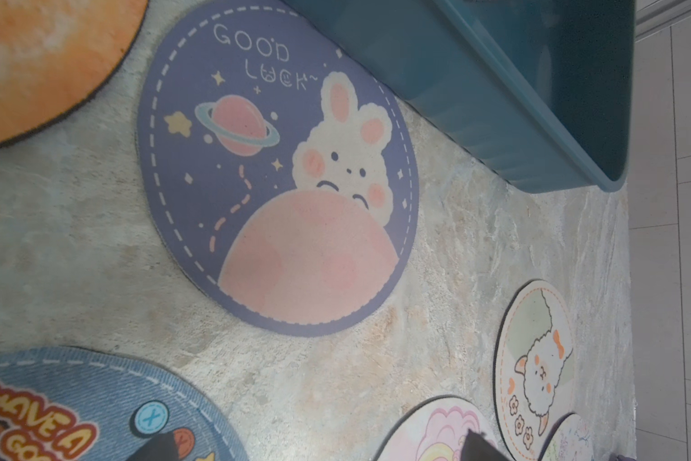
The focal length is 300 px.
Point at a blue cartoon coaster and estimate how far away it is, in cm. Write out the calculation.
Location: (278, 159)
Endpoints: (149, 69), (400, 276)
Apparent span = √((400 − 149)² + (276 − 69)²) = 325 px
Physical span ≈ 17.3 cm
Depth = focal length × physical span ÷ apparent span = 300 × 17.3 ÷ 325 = 16.0 cm
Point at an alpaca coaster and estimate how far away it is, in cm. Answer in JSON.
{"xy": [535, 357], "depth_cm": 30.9}
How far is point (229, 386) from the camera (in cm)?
14.7
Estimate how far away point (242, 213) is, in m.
0.152
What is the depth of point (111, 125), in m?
0.124
